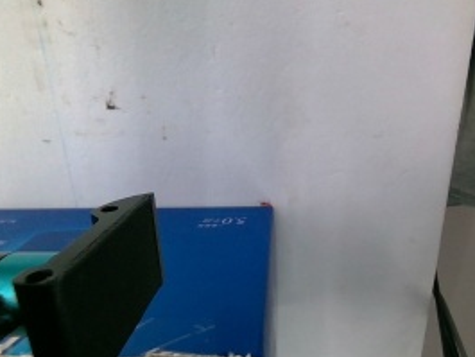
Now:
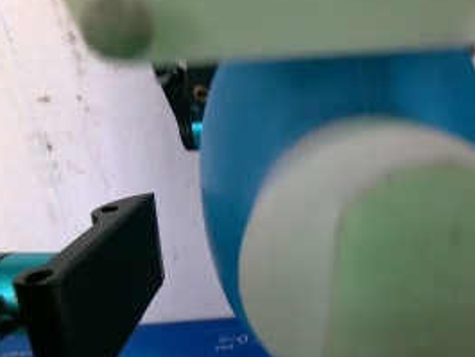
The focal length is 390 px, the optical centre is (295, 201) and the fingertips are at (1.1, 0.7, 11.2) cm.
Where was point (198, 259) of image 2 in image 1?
[188, 141]
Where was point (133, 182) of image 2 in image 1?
[126, 51]
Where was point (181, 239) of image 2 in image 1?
[172, 119]
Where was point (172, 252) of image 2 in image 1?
[162, 132]
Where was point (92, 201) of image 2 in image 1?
[82, 71]
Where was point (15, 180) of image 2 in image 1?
[1, 37]
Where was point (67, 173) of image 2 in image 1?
[57, 34]
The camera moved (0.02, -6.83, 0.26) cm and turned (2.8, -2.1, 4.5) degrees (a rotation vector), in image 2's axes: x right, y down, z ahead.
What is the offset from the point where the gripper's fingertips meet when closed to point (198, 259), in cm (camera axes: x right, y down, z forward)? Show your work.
In image 1: (188, 141)
Lens distortion: small
With the camera's turn undone = (188, 141) rotated by (-2.8, 2.1, -4.5) degrees = (200, 169)
Disparity in y = 169 - 259 = -90 px
Pixels from centre = 169 - 201 = -32 px
Depth = (focal length * move down - pixels from centre * move ahead) / disparity = (390 * (-6.83) - (-32) * 0.26) / (-90) = (-2663.7 - (-8.32)) / (-90) = -2655.38 / (-90) = 29.5 cm
Right of the camera = (x - centre x) * depth / focal length = (198 - 295) * 29.5 / 390 = -7.3 cm
Down from the camera = (y - centre y) * depth / focal length = (259 - 201) * 29.5 / 390 = 4.4 cm
Offset = (right, down, depth) - fingertips = (-7.3, 4.4, 29.5) - (1.1, 0.7, 11.2) = (-8.4, 3.7, 18.3) cm
Between the fingers? no
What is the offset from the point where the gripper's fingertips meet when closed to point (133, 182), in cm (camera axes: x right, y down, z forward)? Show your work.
In image 1: (126, 51)
Lens distortion: small
With the camera's turn undone = (126, 51) rotated by (-2.8, 2.1, -4.5) degrees = (135, 87)
Disparity in y = 87 - 182 = -95 px
Pixels from centre = 87 - 201 = -114 px
Depth = (focal length * move down - pixels from centre * move ahead) / disparity = (390 * (-6.83) - (-114) * 0.26) / (-95) = (-2663.7 - (-29.64)) / (-95) = -2634.06 / (-95) = 27.7 cm
Right of the camera = (x - centre x) * depth / focal length = (133 - 295) * 27.7 / 390 = -11.5 cm
Down from the camera = (y - centre y) * depth / focal length = (182 - 201) * 27.7 / 390 = -1.3 cm
Offset = (right, down, depth) - fingertips = (-11.5, -1.3, 27.7) - (1.1, 0.7, 11.2) = (-12.6, -2.0, 16.5) cm
Between the fingers? no
